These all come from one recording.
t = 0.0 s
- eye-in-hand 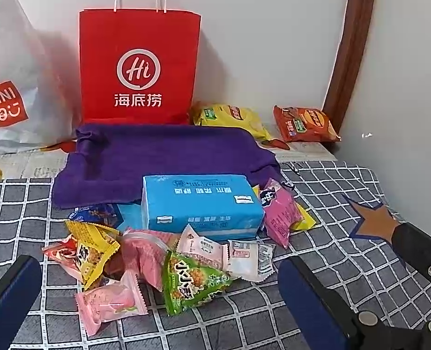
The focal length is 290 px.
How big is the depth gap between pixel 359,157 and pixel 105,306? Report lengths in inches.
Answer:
20.1 inches.
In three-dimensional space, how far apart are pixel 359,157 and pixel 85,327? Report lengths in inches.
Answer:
30.7 inches.
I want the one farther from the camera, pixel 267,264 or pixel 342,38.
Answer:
Pixel 342,38.
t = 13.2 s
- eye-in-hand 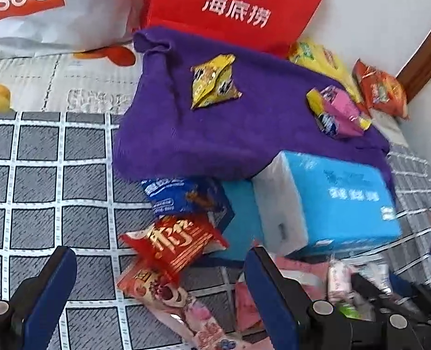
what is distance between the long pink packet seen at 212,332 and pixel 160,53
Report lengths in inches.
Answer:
11.0 inches.
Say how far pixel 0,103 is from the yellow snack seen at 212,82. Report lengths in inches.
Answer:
8.8 inches.
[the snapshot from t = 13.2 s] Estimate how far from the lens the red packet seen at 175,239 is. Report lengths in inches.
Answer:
7.8 inches.
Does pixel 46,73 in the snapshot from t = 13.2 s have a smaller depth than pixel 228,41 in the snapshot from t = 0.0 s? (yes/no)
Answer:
Yes.
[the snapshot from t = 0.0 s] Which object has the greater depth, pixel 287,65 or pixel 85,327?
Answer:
Pixel 287,65.
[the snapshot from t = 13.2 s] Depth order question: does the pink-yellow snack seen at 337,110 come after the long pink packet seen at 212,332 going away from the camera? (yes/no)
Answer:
Yes.
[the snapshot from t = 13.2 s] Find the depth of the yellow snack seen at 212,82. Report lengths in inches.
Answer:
11.4 inches.
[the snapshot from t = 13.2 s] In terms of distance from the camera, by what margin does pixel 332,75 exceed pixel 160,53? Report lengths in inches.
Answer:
6.9 inches.
